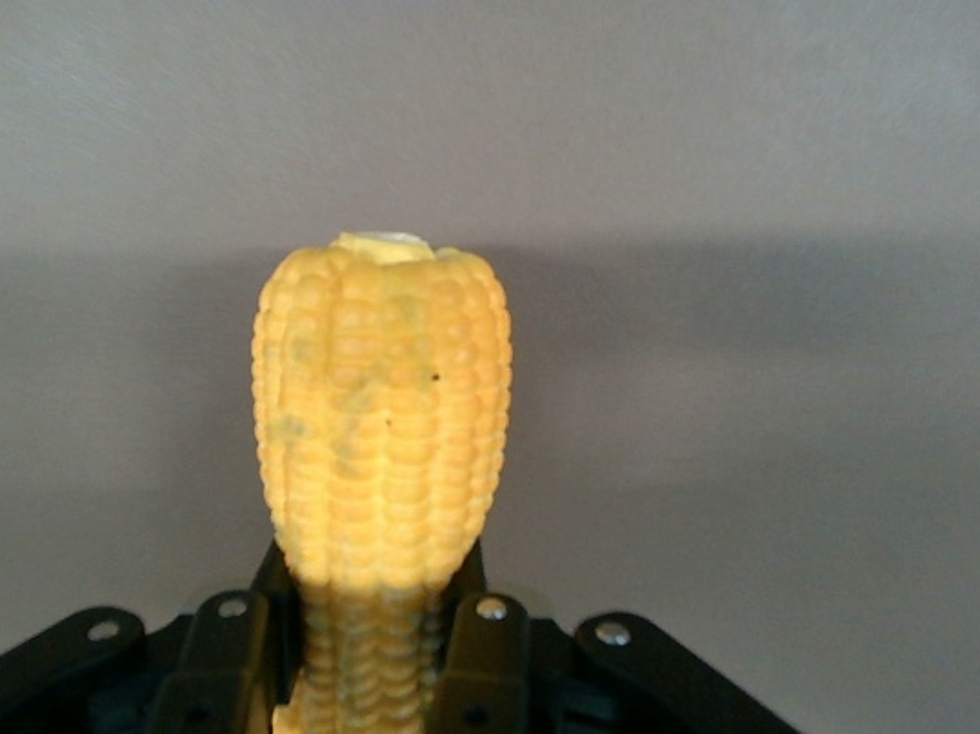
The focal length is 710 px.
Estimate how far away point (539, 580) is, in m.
0.191
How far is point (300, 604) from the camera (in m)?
0.132
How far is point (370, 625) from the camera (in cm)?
13.0
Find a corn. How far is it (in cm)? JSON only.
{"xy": [382, 333], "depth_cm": 11.8}
